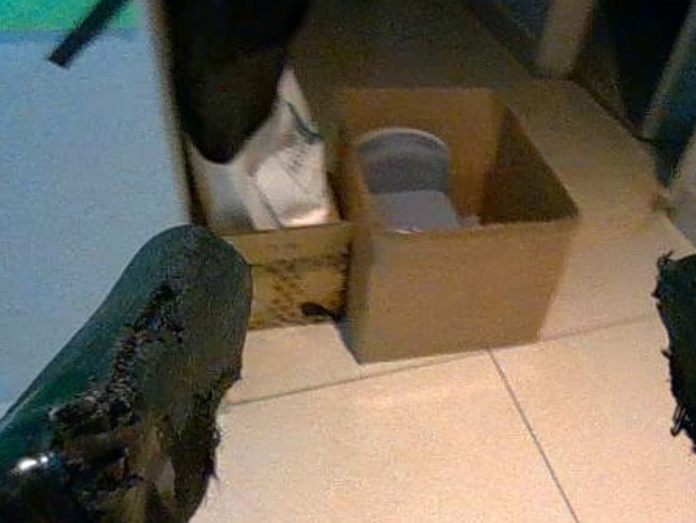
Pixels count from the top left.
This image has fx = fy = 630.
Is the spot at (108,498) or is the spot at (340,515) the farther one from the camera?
The spot at (340,515).
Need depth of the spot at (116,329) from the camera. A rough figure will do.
7 cm.
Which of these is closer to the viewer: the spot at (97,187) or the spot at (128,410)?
The spot at (128,410).
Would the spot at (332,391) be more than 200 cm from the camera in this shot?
No.
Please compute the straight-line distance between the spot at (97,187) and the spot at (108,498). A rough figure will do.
60 cm.
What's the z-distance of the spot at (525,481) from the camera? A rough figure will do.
87 cm.
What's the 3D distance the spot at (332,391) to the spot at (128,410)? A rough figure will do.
90 cm.
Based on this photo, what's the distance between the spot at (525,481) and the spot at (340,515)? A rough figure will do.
25 cm.
